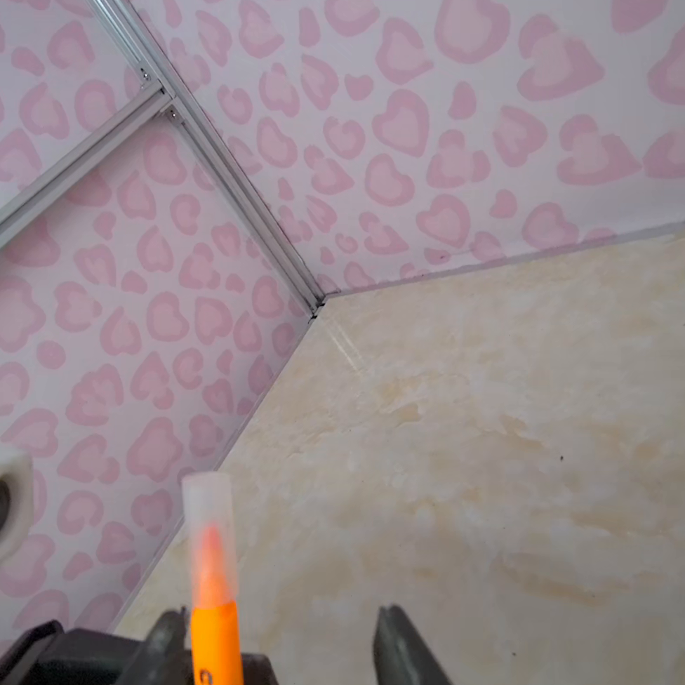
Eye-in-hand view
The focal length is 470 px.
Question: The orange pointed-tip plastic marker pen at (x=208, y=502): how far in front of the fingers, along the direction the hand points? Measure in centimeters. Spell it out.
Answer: five centimetres

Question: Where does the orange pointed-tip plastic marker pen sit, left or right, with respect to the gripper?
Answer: left

